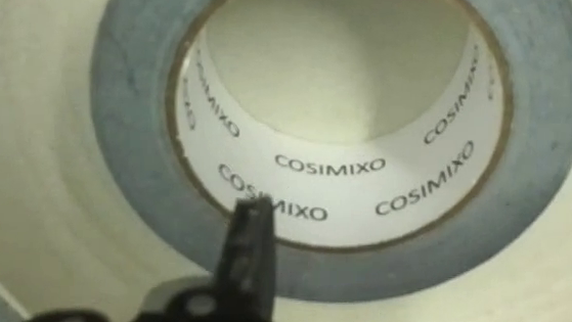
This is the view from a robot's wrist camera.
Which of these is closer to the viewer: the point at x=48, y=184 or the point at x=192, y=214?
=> point at x=192, y=214
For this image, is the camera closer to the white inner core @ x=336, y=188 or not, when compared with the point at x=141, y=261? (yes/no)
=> yes
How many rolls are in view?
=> One
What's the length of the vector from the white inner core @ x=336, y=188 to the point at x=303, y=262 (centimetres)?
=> 3.7
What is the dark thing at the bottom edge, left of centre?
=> A gripper finger
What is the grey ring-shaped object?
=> It is a roll of tape.
